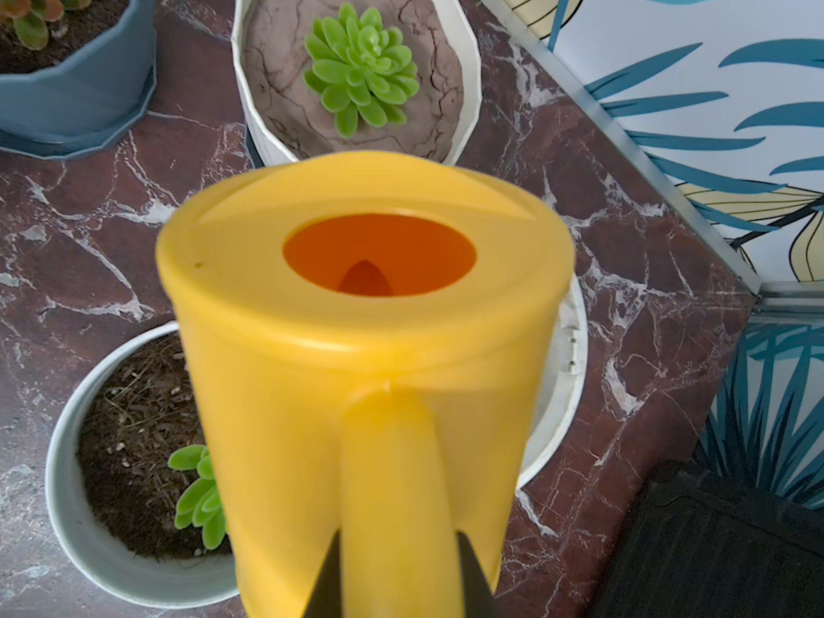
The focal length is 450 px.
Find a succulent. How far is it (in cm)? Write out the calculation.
Location: (362, 75)
Endpoints: (319, 93), (405, 46)
Apparent span = √((405 - 319)² + (93 - 46)²) = 98 px
Actual span ≈ 5.3 cm
Distance = focal length × actual span / apparent span = 450 × 5.3 / 98 = 24.3 cm
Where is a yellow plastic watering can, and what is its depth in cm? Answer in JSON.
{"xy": [410, 329], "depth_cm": 7.1}
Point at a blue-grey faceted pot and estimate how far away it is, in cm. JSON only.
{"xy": [59, 112], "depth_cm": 23.0}
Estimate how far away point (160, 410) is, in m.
0.24
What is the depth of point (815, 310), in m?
0.53
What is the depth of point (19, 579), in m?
0.29
